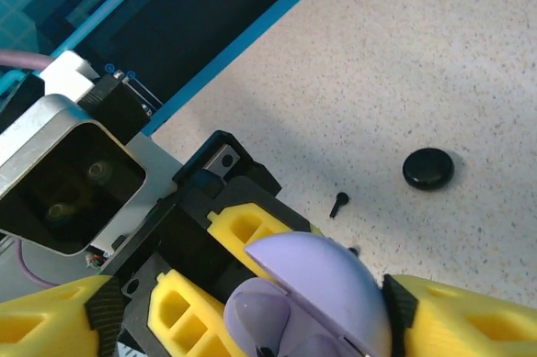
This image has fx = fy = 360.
Which edge of the small black earbud at x=339, y=204, left or right as the camera sees it, should a person grab to hold it at the end nearest the gripper?

Left

Looking through the wrist camera, on which side of the gripper would you find the small black earbud at x=339, y=204: left or right?

Right

